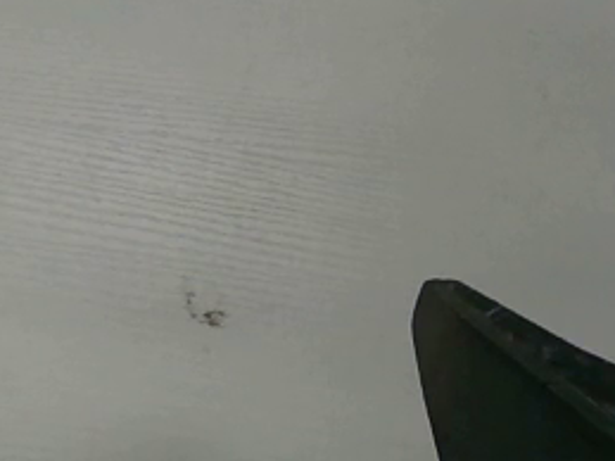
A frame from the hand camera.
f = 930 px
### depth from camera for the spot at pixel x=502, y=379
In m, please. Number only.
0.116

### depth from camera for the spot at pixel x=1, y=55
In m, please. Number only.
0.348

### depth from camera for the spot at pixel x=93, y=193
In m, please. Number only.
0.347

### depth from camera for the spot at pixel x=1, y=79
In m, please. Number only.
0.347

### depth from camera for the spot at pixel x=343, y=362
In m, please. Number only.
0.353

